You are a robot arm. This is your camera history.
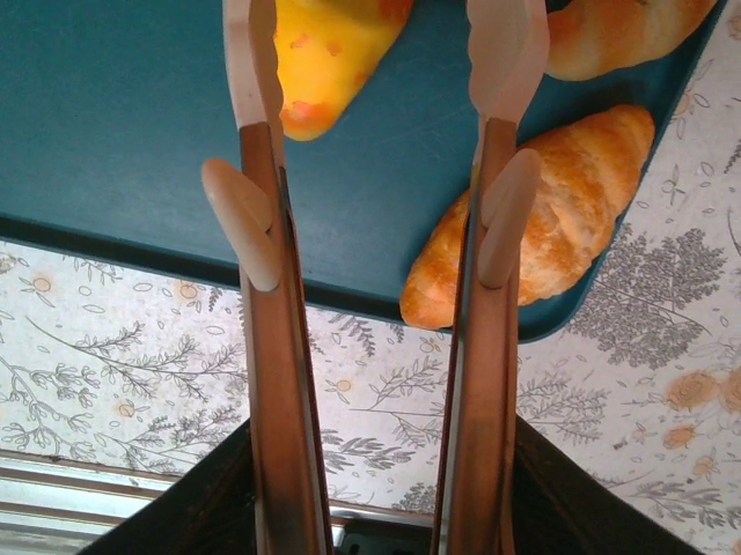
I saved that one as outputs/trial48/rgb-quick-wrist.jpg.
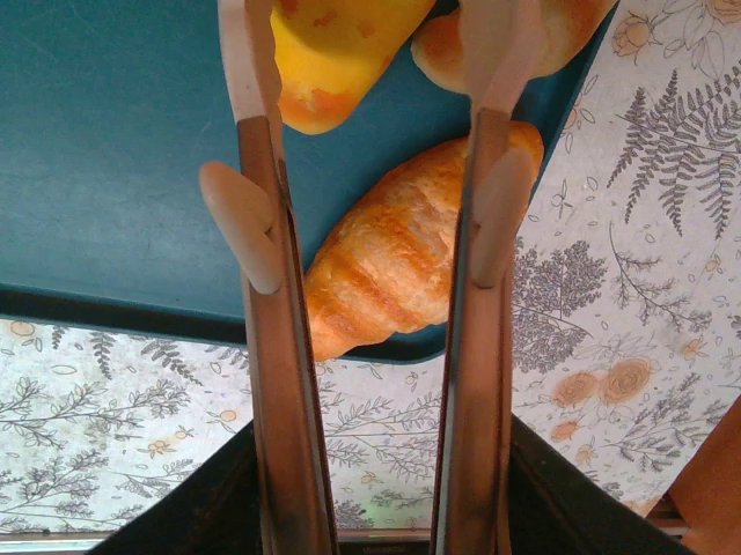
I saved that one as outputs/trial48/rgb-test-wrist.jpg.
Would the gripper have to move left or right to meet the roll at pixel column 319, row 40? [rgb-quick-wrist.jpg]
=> left
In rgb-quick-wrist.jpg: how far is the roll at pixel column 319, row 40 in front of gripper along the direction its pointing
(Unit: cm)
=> ~11.5 cm
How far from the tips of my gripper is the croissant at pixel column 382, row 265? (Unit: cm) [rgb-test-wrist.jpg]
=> ~8.7 cm
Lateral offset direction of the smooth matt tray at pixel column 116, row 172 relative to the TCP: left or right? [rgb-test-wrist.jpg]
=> left
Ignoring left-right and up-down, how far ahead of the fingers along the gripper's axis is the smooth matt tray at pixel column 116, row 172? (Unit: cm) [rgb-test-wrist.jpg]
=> ~10.4 cm
